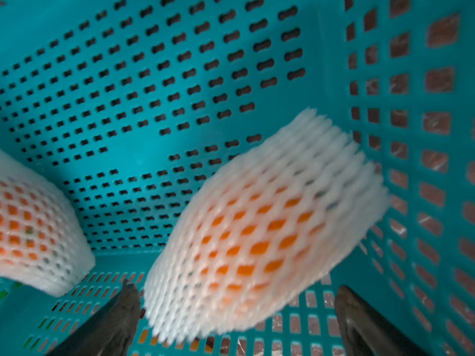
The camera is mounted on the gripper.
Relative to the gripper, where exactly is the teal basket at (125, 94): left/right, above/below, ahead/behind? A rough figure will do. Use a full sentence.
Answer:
I can touch the teal basket with my fingertips by moving 0.08 m left, 0.08 m up and 0.08 m forward.
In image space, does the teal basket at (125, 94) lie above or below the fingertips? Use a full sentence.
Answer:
In the image, the teal basket at (125, 94) is above the fingertips.
